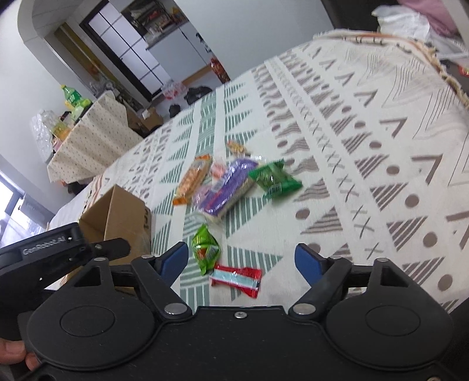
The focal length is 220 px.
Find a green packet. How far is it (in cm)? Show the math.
Pixel: (271, 176)
Edge pixels: (264, 165), (287, 193)
Size in pixels = √((287 - 264)² + (193 - 165)²) = 36 px
Actual size ≈ 4.6 cm
Depth = focal length · actual size / size in pixels = 220 · 4.6 / 36 = 28.1 cm
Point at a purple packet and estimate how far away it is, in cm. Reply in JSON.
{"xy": [235, 183], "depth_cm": 29.5}
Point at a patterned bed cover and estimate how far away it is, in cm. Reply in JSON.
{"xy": [365, 122], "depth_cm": 26.4}
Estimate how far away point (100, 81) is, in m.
2.515
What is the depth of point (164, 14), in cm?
208.0
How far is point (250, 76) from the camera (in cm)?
56.0
